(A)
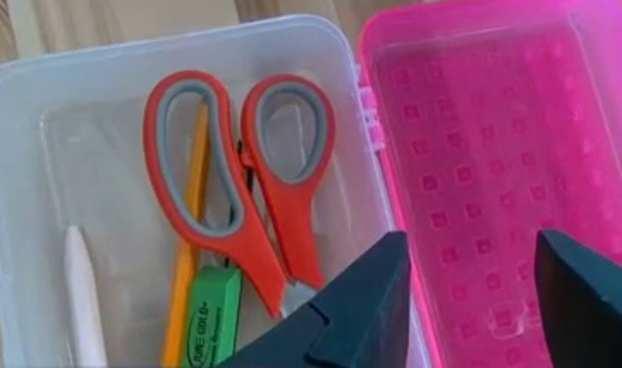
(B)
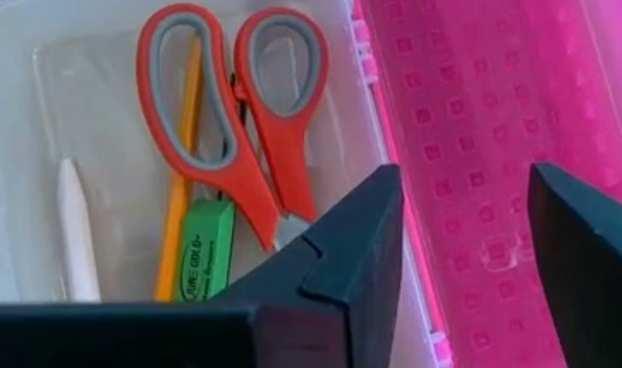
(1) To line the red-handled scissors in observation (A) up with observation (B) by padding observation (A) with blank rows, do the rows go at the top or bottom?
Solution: bottom
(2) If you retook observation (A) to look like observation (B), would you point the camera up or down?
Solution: down
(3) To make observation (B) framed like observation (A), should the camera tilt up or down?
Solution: up
